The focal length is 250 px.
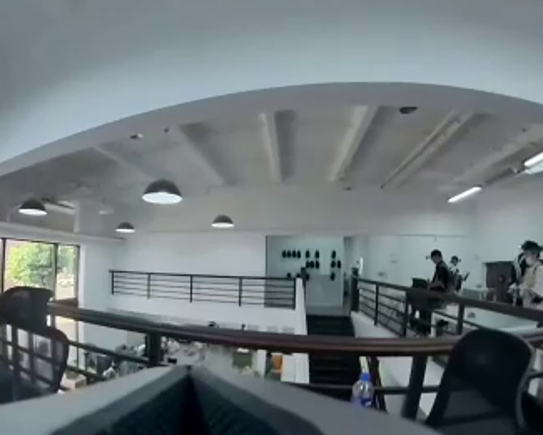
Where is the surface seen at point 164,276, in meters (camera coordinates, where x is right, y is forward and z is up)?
(-2.800, 6.133, -1.581)

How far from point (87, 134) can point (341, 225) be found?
5858 mm

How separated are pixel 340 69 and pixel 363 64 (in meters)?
0.135

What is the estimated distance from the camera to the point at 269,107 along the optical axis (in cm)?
138.8

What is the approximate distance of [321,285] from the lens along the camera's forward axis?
6603 millimetres

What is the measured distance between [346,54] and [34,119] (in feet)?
7.145

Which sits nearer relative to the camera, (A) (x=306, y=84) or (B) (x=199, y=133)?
(A) (x=306, y=84)

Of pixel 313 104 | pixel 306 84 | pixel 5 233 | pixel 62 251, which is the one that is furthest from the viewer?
pixel 62 251

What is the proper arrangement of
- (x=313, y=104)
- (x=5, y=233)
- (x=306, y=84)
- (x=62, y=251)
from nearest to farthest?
(x=306, y=84) → (x=313, y=104) → (x=5, y=233) → (x=62, y=251)

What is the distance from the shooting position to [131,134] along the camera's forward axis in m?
1.418

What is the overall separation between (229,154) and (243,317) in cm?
380.3

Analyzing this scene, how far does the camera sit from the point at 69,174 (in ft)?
13.162

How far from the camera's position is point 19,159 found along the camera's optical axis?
1340 millimetres

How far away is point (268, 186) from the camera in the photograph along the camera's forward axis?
255.56 inches

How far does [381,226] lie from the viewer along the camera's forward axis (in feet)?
20.573

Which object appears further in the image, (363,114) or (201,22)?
(363,114)

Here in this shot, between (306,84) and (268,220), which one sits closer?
(306,84)

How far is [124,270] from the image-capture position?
613.7cm

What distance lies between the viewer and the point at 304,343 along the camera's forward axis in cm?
106.3

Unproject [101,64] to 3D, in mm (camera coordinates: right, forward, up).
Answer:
(-1094, 1359, 1120)

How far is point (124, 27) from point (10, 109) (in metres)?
1.298

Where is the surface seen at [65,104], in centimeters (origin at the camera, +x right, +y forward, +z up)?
(-137.3, 132.4, 86.1)

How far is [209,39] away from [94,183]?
15.647ft
